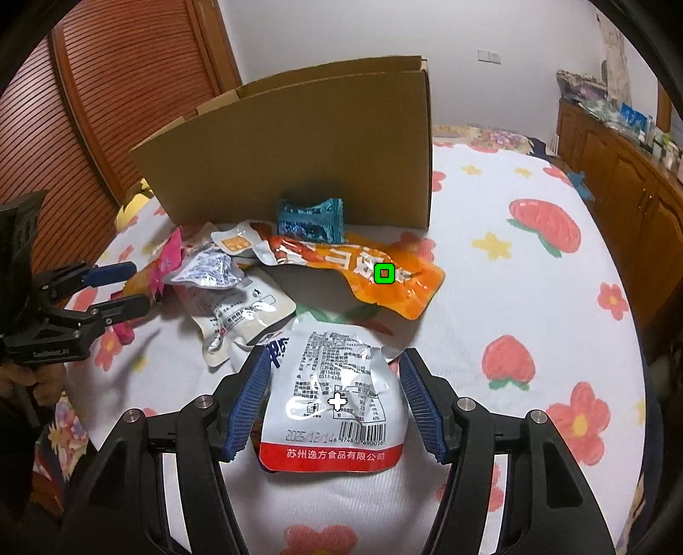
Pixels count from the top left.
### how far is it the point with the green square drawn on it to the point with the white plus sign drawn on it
About 7.8 cm

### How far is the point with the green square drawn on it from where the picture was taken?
About 15.2 cm

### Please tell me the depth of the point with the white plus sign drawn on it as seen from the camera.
About 10.5 cm

